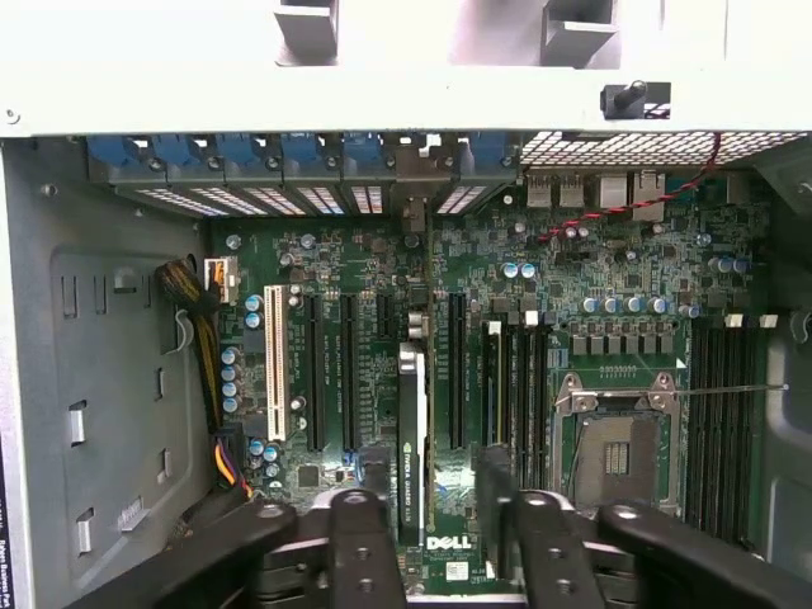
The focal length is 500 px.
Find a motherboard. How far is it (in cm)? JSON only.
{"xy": [588, 352], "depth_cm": 28.7}
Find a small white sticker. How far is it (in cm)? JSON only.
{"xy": [454, 570], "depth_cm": 29.8}
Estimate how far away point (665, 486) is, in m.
0.298
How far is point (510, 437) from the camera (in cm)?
29.2
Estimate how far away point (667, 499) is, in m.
0.297
